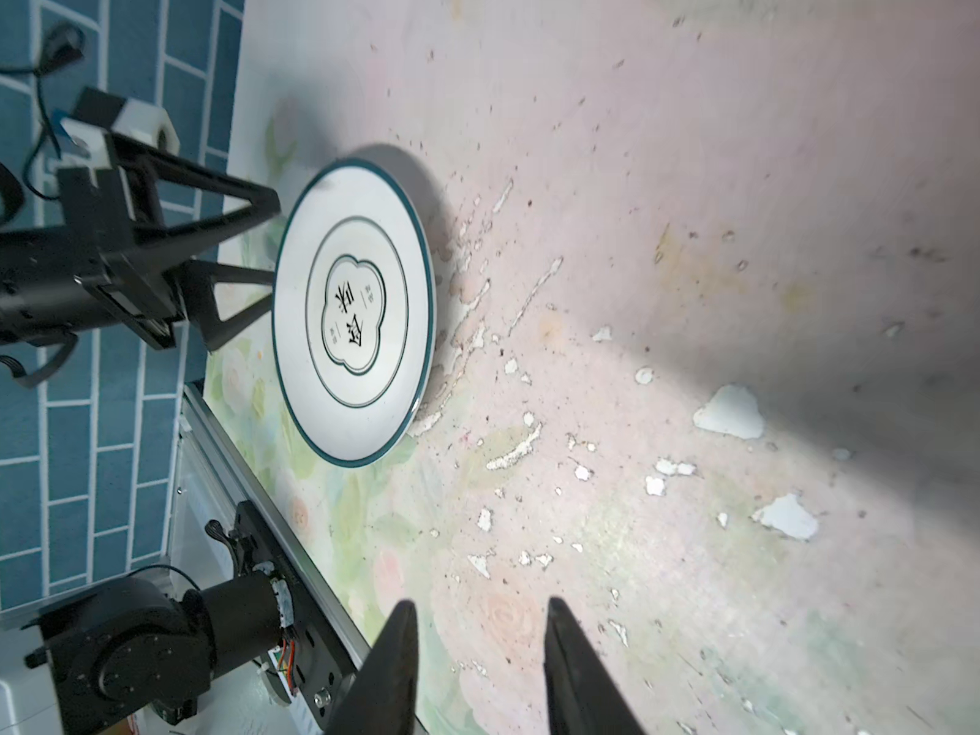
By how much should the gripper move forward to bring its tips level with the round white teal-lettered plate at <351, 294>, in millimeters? 208
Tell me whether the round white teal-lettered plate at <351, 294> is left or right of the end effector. left
